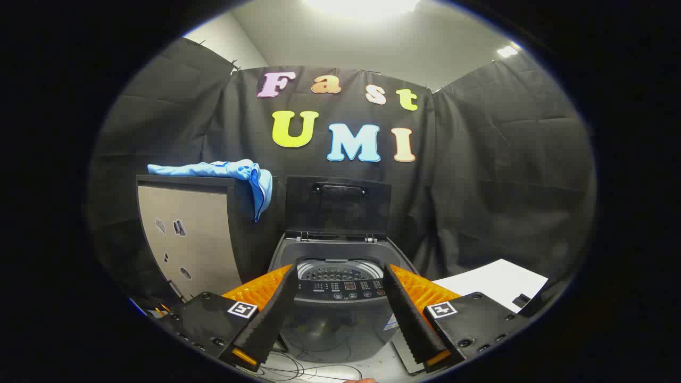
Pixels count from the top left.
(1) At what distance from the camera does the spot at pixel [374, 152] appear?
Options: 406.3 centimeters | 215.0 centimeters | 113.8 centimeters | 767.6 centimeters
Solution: 113.8 centimeters
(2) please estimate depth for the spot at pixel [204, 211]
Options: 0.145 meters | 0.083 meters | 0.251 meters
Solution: 0.251 meters
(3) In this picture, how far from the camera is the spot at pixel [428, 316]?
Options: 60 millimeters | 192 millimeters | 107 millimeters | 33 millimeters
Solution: 60 millimeters
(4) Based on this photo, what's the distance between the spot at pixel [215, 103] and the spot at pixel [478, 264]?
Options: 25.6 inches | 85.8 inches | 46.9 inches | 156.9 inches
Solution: 85.8 inches
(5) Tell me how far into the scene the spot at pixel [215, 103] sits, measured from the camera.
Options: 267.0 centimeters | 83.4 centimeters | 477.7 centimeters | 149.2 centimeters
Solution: 83.4 centimeters
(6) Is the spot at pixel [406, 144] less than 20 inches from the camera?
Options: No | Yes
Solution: No
